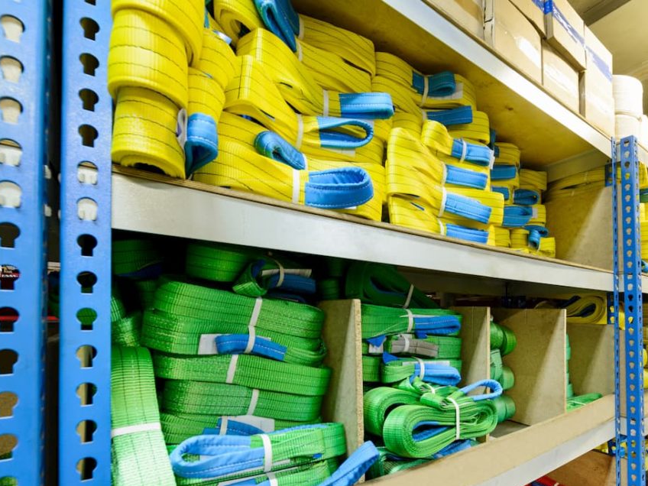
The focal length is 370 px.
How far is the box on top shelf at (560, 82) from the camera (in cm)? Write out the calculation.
Edge pixels: (545, 43), (579, 112)
Physical span ≈ 22.7 cm
Span in pixels = √((579 − 545)² + (112 − 43)²) = 77 px
Depth = focal length × physical span / span in pixels = 370 × 22.7 / 77 = 109.1 cm
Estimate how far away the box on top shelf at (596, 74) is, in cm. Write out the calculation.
Edge pixels: (585, 25), (611, 136)
Physical span ≈ 38.2 cm
Span in pixels = √((611 − 585)² + (136 − 25)²) = 114 px
Depth = focal length × physical span / span in pixels = 370 × 38.2 / 114 = 124.0 cm
